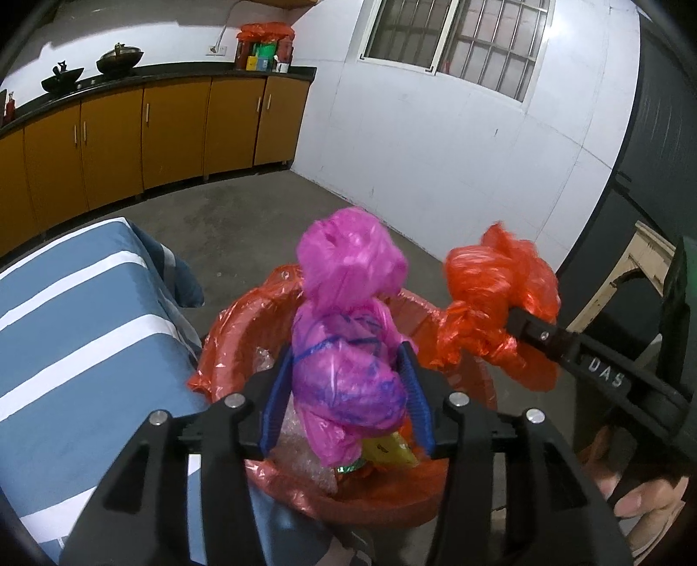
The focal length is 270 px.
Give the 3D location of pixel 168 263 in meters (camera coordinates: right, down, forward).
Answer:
(-0.371, -0.044, 0.467)

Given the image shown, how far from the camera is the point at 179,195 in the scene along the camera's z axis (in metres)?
1.347

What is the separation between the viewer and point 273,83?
134.2cm

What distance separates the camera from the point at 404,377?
0.334ft

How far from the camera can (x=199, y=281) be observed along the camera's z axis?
0.927 m

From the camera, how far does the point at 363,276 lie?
94 mm

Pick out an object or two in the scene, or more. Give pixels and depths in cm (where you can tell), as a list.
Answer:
- crumpled pink plastic bag [349, 331]: 10.3 cm
- orange bag [231, 322]: 23.2 cm
- white wall [436, 153]: 123.8 cm
- yellow wrapper [388, 451]

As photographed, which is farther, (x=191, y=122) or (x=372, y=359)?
(x=191, y=122)

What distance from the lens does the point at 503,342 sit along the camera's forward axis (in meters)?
0.130

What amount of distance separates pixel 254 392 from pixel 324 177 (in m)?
1.908

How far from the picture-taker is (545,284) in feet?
0.454

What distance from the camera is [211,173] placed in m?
1.546

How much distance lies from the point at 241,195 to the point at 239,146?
1.246 ft

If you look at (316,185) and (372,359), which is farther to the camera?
(316,185)

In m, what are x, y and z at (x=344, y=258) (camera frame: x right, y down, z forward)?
(-0.001, -0.009, 0.093)

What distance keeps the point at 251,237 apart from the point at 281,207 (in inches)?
14.06

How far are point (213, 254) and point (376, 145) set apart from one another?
1.105 metres

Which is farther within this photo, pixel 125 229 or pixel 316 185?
pixel 316 185
